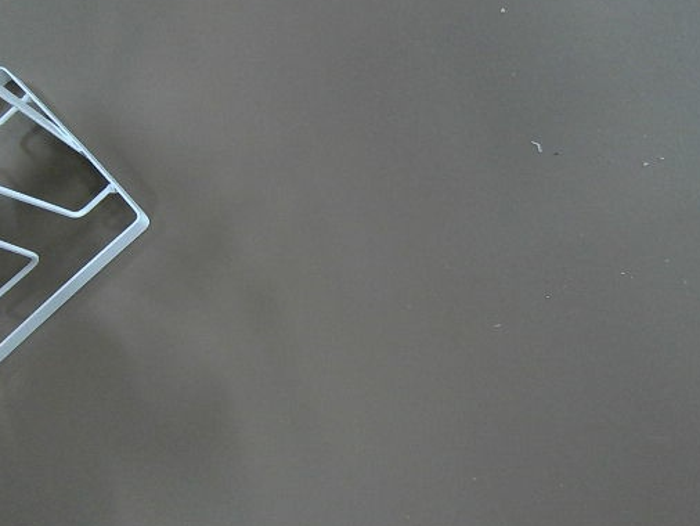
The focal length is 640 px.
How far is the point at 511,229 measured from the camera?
36.0cm

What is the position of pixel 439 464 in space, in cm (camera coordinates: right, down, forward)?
(4.7, 10.7, 34.2)

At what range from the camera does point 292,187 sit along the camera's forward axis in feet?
1.229

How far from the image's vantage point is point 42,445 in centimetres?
36.0

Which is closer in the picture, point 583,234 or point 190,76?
point 583,234

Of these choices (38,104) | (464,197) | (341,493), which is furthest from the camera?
(38,104)

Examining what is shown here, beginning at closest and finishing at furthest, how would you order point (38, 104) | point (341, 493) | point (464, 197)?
point (341, 493)
point (464, 197)
point (38, 104)

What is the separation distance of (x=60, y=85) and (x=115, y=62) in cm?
3.6

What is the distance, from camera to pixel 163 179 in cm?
38.2

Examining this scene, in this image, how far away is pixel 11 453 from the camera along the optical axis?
36.1 cm

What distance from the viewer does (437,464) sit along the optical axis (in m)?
0.342

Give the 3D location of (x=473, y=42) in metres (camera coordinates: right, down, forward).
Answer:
(0.074, -0.132, 0.381)

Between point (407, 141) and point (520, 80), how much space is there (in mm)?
76

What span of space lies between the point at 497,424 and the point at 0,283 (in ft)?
0.959

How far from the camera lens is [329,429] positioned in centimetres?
34.9

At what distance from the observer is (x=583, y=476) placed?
33.5 cm

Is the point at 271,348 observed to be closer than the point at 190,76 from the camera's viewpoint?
Yes

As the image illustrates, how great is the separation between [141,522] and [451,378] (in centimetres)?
18.4

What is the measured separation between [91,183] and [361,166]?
0.523 feet

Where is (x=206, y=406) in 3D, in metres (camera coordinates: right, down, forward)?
(-0.079, 0.079, 0.357)

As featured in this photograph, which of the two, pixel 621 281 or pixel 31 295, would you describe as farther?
pixel 31 295

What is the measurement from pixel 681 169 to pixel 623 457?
6.40 inches

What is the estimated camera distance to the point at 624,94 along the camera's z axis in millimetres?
369
